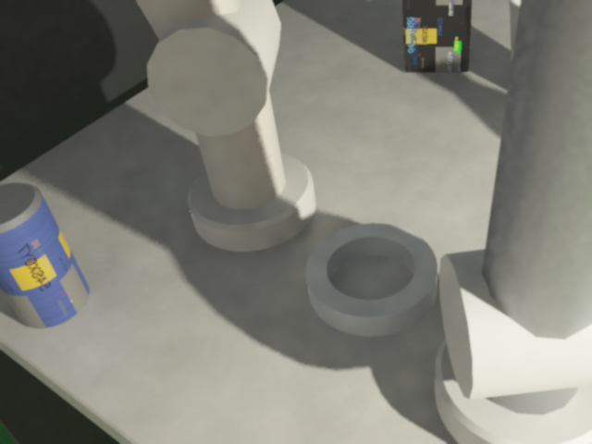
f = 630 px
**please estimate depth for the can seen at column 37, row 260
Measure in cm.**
52.3 centimeters

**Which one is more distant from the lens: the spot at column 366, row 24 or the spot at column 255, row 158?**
the spot at column 366, row 24

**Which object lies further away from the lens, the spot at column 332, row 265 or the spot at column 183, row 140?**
the spot at column 183, row 140

